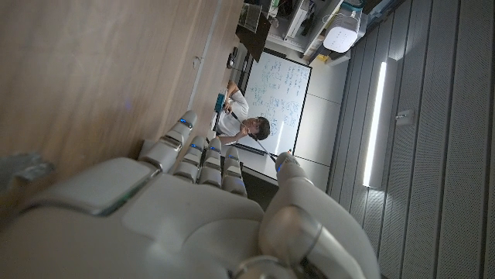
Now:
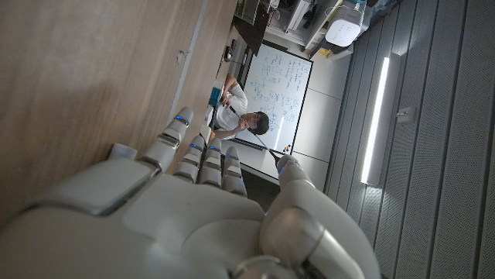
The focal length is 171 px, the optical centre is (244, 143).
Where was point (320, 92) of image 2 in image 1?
[319, 97]
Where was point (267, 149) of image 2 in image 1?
[268, 154]
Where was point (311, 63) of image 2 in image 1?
[310, 69]
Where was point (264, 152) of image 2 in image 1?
[265, 156]
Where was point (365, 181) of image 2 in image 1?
[367, 184]
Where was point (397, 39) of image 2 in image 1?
[393, 44]
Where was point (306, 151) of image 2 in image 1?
[307, 155]
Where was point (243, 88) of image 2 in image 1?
[244, 94]
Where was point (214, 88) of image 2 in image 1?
[219, 94]
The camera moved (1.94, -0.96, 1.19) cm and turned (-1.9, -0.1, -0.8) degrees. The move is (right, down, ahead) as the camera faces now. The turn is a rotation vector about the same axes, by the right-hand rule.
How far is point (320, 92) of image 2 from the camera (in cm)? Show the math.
Match in image 1: (319, 97)
Lens distortion: small
Without the rotation = (319, 97) rotated by (1.9, 0.1, 0.8) degrees = (321, 92)
Shift in x = 321 - 320 = 1 px, too small to triangulate
Depth ~ 240.8 cm
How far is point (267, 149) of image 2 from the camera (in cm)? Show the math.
Match in image 1: (268, 154)
Lens distortion: small
Without the rotation = (268, 154) rotated by (1.9, 0.1, 0.8) degrees = (268, 149)
Shift in x = 268 - 267 = 1 px, too small to triangulate
Depth ~ 203.5 cm
